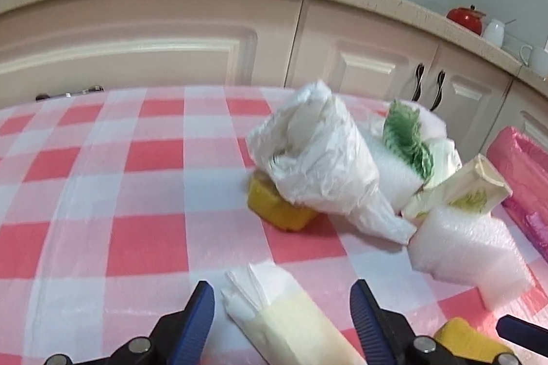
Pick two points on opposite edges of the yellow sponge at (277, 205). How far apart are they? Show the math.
True span ≈ 5.1 cm
Edges: (249, 186), (306, 226)
Apparent span = √((306 - 249)² + (226 - 186)²) = 70 px
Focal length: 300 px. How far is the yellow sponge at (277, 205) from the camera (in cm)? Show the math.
Distance from the camera = focal length × true span / apparent span = 300 × 5.1 / 70 = 21.9 cm
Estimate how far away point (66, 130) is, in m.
0.277
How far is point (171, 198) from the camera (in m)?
0.229
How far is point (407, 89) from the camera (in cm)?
52.8
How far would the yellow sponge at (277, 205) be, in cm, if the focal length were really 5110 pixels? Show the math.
Distance from the camera = focal length × true span / apparent span = 5110 × 5.1 / 70 = 372.3 cm
